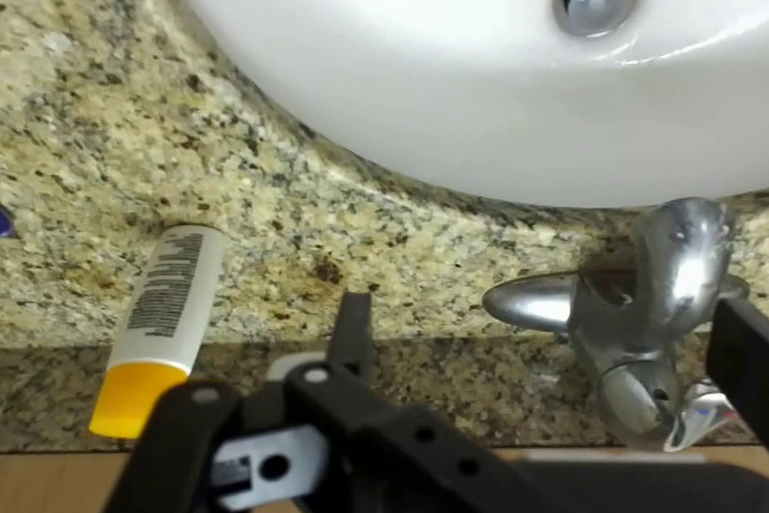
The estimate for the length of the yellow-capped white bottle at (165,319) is 11.7 centimeters.
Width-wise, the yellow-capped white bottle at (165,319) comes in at 4.3 centimeters.
